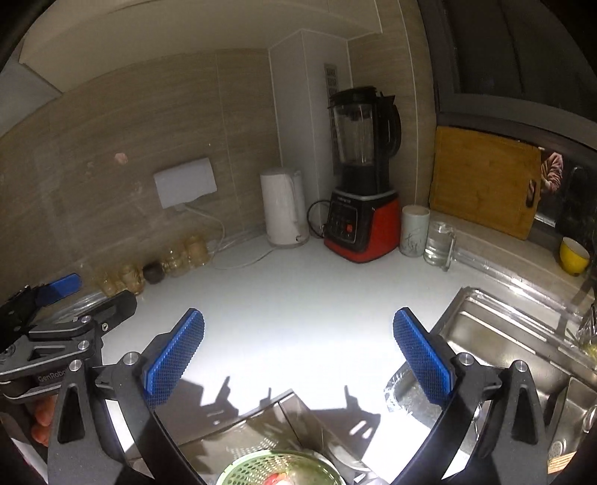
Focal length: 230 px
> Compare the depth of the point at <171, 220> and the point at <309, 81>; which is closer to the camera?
The point at <309, 81>.
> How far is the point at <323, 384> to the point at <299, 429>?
5.3 inches.
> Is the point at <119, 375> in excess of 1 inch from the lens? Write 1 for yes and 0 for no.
1
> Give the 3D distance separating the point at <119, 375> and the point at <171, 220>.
28.5 inches.
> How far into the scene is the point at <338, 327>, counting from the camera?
17.7 inches.
